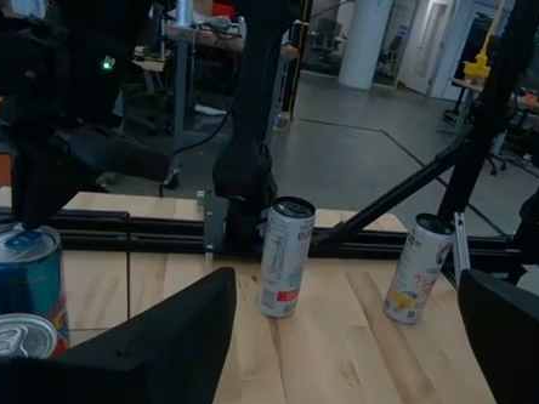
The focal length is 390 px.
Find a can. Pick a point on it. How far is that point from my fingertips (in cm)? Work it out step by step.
Where the fingertips would meet: at (358, 291), depth ≈ 11.0 cm
Can: at (290, 214), depth ≈ 46.4 cm
Forward = object depth − fingertip depth = 46.4 − 11.0 = 35.4 cm
Right of the fingertips ≈ -4.7 cm
Down from the fingertips ≈ -2.9 cm
Distance = √(forward² + right² + down²) = √(35.4² + (-4.7)² + (-2.9)²) = 35.8 cm
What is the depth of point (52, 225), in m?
0.594
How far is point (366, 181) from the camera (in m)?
3.407
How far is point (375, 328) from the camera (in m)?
0.557
